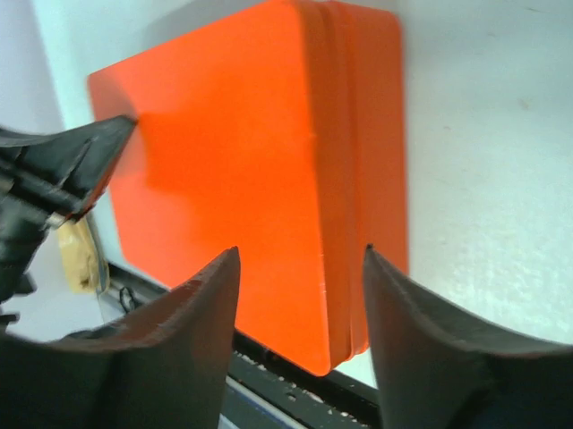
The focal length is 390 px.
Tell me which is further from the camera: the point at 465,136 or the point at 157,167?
the point at 157,167

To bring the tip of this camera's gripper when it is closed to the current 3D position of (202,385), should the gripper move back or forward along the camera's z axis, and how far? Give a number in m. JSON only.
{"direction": "back", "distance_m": 0.053}

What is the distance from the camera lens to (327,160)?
0.612ft

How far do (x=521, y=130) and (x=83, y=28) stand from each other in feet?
1.830

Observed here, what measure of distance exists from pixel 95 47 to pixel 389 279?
54.5 cm

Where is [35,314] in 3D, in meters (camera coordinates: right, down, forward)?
(-0.477, 0.190, 0.750)

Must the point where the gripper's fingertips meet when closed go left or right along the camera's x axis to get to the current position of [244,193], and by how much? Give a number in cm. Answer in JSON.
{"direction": "left", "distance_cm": 3.0}

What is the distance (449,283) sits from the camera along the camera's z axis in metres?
0.230

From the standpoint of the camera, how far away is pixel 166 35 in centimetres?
38.6

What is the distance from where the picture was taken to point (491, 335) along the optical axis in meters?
0.071

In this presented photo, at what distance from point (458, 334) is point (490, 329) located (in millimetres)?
10

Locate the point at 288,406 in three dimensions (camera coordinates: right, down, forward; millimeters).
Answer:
(3, 197, 395)

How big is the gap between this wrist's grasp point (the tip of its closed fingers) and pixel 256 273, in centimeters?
9.6

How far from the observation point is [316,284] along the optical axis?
0.202 meters

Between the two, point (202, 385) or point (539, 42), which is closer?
point (202, 385)

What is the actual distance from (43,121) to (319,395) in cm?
68.3

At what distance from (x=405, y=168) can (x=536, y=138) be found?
0.232 ft

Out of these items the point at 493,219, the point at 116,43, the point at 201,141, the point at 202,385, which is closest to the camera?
the point at 202,385

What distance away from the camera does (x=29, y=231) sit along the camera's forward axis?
1.083 feet

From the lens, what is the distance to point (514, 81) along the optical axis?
178mm

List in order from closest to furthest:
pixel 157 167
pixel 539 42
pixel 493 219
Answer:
pixel 539 42 → pixel 493 219 → pixel 157 167

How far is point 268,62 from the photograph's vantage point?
0.189 metres

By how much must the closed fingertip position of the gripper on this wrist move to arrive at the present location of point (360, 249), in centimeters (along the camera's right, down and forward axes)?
(3.4, 0.2, 5.7)

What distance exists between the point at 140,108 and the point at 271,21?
17.1 centimetres

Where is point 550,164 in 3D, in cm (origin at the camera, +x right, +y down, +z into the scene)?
(12.5, -2.4, 17.6)

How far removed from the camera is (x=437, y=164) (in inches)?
8.55

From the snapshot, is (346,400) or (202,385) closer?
(202,385)
